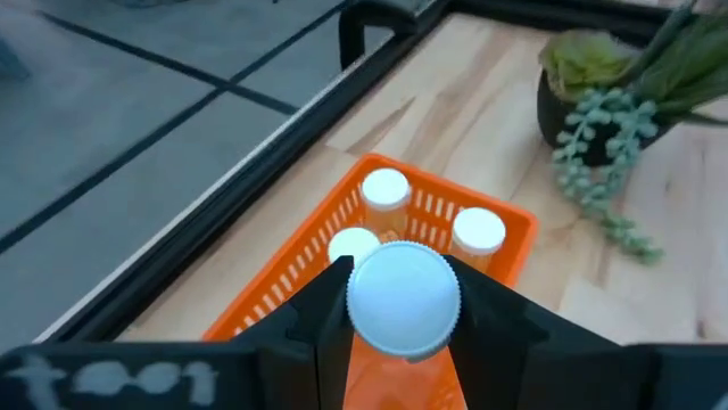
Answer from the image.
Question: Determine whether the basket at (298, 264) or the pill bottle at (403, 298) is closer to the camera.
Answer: The pill bottle

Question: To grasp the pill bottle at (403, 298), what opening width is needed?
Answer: 26 millimetres

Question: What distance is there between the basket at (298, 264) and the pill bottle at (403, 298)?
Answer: 129 millimetres

